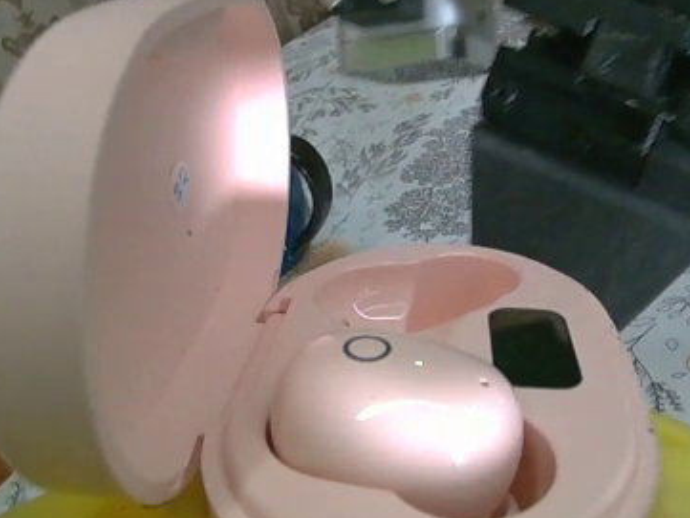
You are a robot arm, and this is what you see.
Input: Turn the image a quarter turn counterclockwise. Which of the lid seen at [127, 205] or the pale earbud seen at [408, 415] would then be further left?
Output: The lid
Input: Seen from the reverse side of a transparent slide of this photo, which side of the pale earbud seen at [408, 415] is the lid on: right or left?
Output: Right
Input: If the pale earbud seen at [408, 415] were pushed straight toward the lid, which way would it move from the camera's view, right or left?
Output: Left
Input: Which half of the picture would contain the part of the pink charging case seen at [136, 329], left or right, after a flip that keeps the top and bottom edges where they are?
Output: Right
